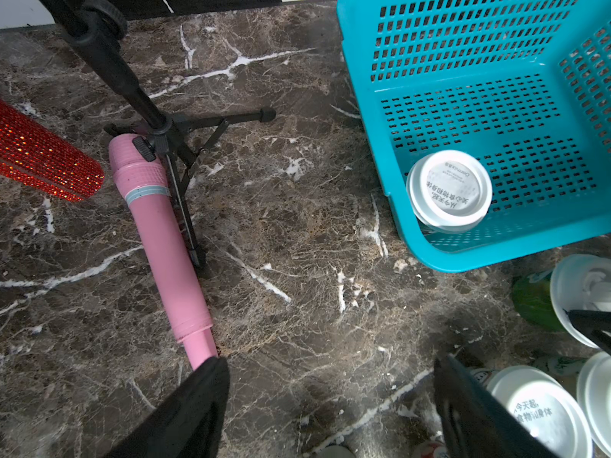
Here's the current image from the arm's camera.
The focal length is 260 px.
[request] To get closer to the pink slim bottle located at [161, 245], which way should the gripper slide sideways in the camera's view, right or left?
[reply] Left.
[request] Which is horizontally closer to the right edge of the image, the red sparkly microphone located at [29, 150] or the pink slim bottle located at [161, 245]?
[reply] The pink slim bottle.
